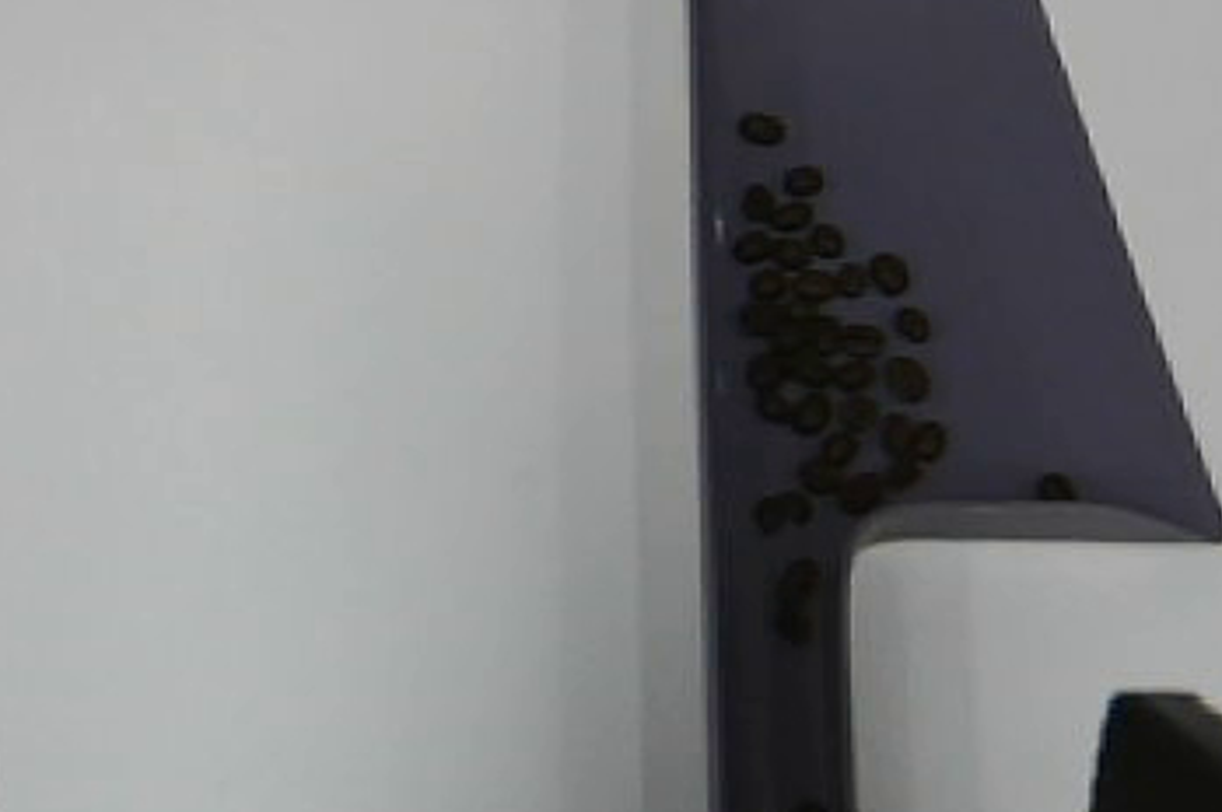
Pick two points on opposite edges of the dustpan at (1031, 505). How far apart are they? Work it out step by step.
Physical size ≈ 12.1 cm
Edge pixels: (703, 516), (1217, 499)
Size in pixels = √((1217 − 703)² + (516 − 499)²) = 514 px
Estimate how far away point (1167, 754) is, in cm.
10.7
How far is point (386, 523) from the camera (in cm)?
40.6
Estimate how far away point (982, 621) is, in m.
0.398
